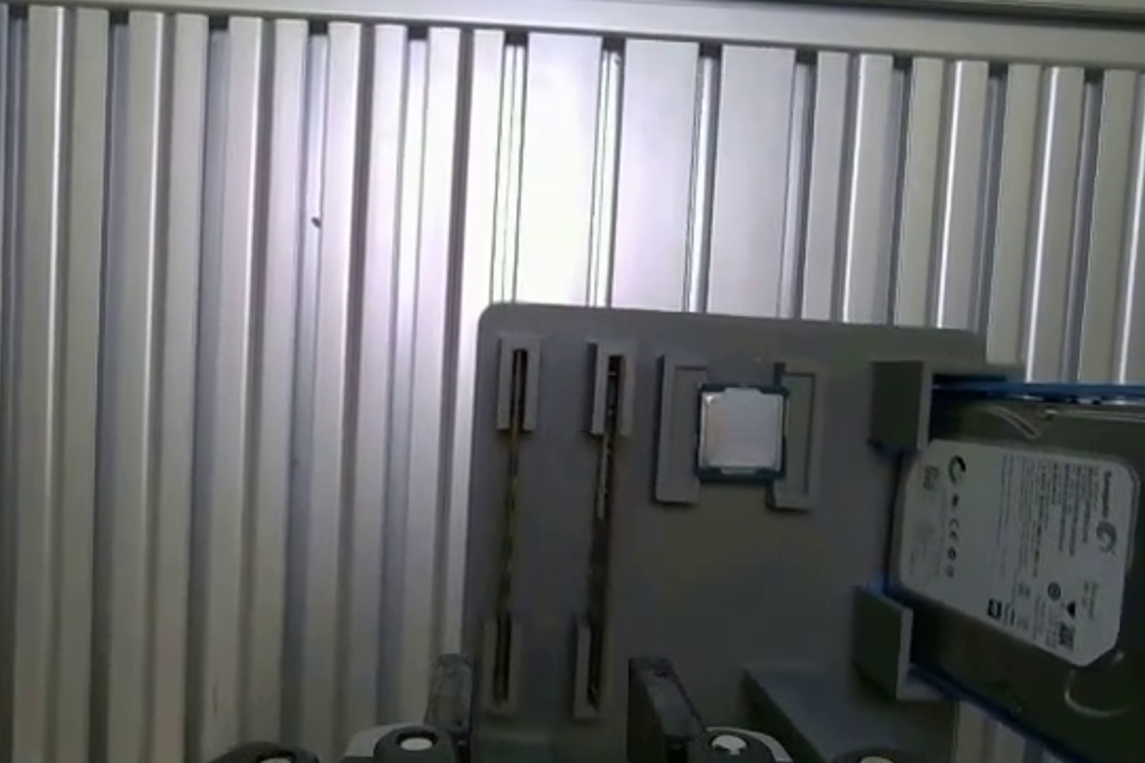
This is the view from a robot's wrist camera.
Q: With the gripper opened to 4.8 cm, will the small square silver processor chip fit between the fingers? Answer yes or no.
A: yes
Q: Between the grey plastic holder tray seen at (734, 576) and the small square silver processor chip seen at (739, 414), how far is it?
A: 6.7 cm
